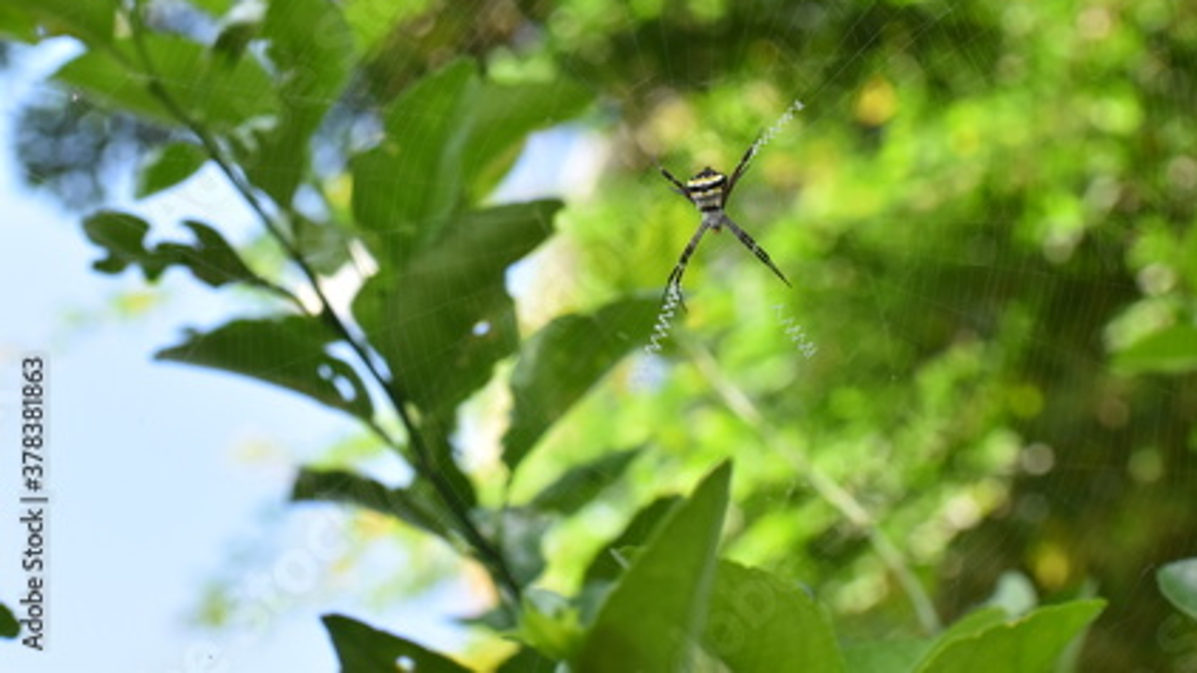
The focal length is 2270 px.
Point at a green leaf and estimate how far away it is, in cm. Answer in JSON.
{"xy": [445, 151], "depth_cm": 57.0}
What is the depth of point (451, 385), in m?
0.546
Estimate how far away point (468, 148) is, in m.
0.578
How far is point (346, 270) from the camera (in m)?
0.563
